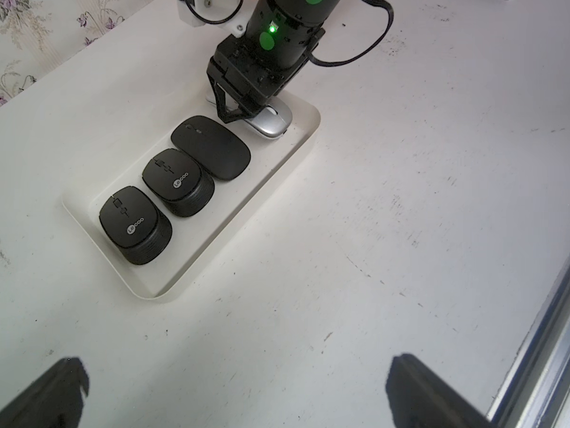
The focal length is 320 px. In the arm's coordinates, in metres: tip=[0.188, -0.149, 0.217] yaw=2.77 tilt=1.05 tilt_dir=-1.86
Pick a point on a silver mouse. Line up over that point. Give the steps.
Silver mouse: pixel (273, 124)
Going straight down, the gripper lands at: (275, 397)
Offset right in the picture ≈ 0.016 m
Offset up in the picture ≈ 0.247 m
Picture right, in the arm's axes = (cos(yaw), sin(yaw)) = (cos(2.77), sin(2.77)) = (-0.932, 0.363)
Picture up, in the arm's axes = (-sin(yaw), cos(yaw)) = (-0.363, -0.932)
Move = offset right × picture right + offset up × picture up = 0.016 × (-0.932, 0.363) + 0.247 × (-0.363, -0.932) = (-0.105, -0.224) m
Goal = tip + move = (0.188, -0.149) + (-0.105, -0.224) = (0.083, -0.373) m
Length of the move = √((-0.105)² + (-0.224)²) = 0.247 m
Already lined up (within 0.02 m)? 0.247 ≥ 0.02, so no
